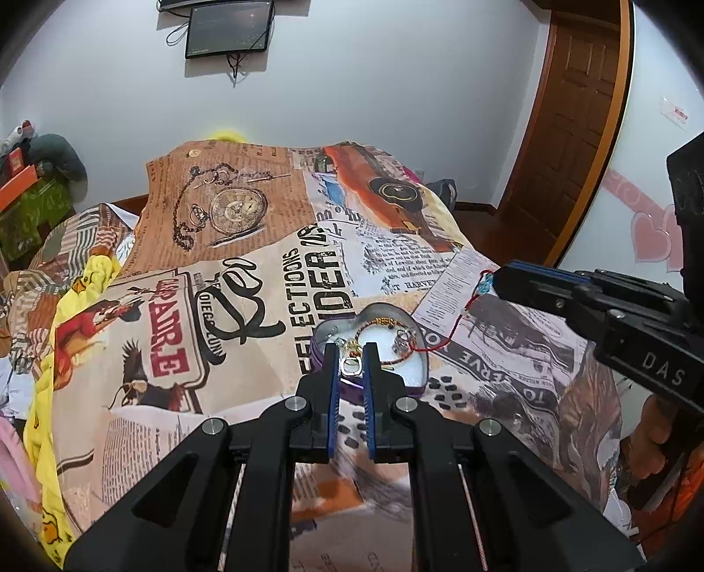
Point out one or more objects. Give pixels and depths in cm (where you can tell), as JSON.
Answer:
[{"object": "small silver ring", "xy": [351, 364]}, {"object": "red cord", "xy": [456, 328]}, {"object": "red-and-gold bracelet", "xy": [387, 324]}, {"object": "wooden door", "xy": [568, 123]}, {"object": "yellow cloth", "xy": [66, 317]}, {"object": "printed bedspread", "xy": [247, 282], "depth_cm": 33.0}]

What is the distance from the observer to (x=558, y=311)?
98 mm

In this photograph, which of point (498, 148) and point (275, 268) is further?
point (498, 148)

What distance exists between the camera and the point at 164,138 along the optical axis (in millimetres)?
1001

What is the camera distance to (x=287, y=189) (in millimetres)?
565

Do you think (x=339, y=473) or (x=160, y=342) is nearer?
(x=339, y=473)

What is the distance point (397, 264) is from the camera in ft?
1.183

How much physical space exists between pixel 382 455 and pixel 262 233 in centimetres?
49.1

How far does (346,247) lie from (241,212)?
0.980 ft

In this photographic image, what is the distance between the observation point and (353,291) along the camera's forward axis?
318 mm

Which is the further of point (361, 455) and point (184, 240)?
point (184, 240)

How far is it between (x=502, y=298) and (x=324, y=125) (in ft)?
4.903

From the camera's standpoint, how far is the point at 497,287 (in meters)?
0.125

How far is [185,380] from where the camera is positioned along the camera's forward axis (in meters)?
0.203

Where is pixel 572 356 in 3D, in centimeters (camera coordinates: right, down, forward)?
(28.4, 9.4, 25.5)

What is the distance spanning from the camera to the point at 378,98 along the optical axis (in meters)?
1.275

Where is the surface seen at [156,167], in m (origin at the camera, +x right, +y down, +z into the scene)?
(-0.486, -0.288, 0.491)

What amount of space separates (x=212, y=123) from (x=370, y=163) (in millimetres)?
953
